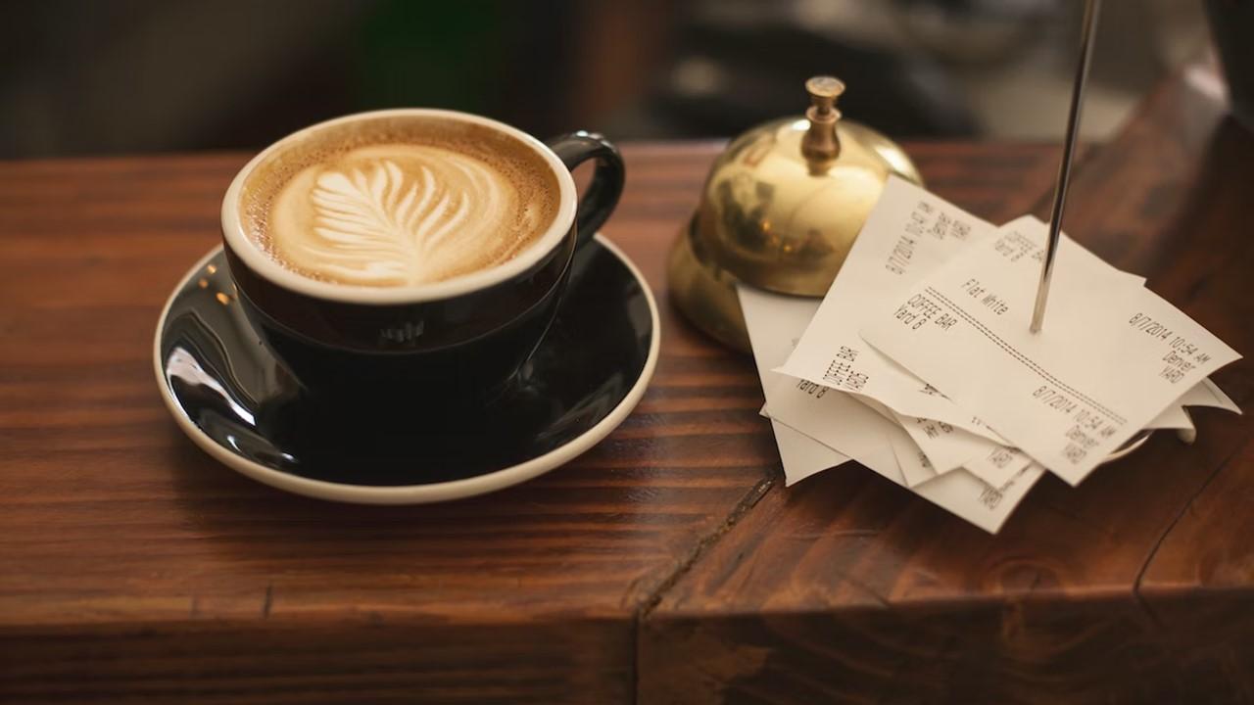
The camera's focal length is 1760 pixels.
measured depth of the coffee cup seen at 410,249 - 53.0 centimetres
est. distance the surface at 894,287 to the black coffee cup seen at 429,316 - 15.1 centimetres
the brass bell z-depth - 56.8 centimetres
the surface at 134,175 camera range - 69.9 centimetres
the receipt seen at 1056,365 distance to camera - 52.5 centimetres
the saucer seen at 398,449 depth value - 52.0 centimetres
